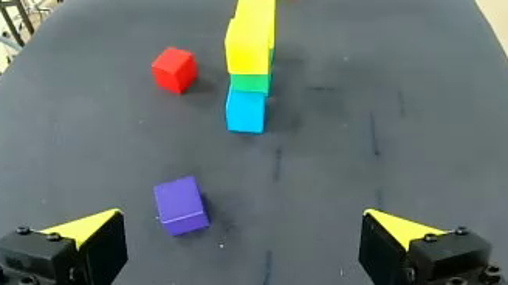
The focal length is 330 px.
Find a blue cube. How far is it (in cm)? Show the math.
Location: (247, 104)
Edge pixels: (244, 132), (246, 92)
Size in the image = sqrt((246 - 244)^2 + (132 - 92)^2) = 40 px
True size: about 3.5 cm
Depth = focal length * true size / size in the image = 330 * 3.5 / 40 = 28.9 cm
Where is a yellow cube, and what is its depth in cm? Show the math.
Location: (247, 42)
Edge pixels: (247, 20), (247, 73)
Size in the image = 73 - 20 = 53 px
True size: about 3.9 cm
Depth = focal length * true size / size in the image = 330 * 3.9 / 53 = 24.3 cm
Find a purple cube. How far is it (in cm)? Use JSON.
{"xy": [177, 197], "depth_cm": 21.2}
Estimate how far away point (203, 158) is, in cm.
26.7
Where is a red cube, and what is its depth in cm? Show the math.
Location: (174, 68)
Edge pixels: (157, 60), (194, 79)
Size in the image = sqrt((194 - 157)^2 + (79 - 60)^2) = 42 px
True size: about 4.1 cm
Depth = focal length * true size / size in the image = 330 * 4.1 / 42 = 32.2 cm
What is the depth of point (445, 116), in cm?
27.8
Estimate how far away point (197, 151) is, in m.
0.272
